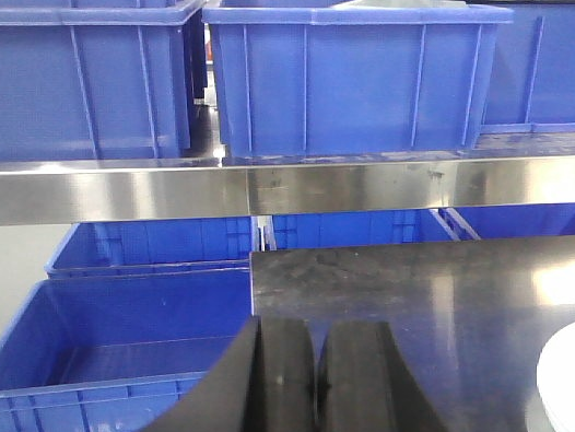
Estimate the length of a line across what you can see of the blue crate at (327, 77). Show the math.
Actual size ≈ 31.9 cm
Opposite edges: (215, 77), (489, 77)
Size in pixels = 489 - 215 = 274 px
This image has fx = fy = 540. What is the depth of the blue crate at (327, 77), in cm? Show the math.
Distance from the camera = focal length · actual size / size in pixels = 540 · 31.9 / 274 = 62.9 cm
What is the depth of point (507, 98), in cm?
75.6
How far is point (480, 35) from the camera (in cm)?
61.4
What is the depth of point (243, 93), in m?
0.613
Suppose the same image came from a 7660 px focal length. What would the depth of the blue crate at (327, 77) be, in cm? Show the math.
Distance from the camera = focal length · actual size / size in pixels = 7660 · 31.9 / 274 = 891.8 cm
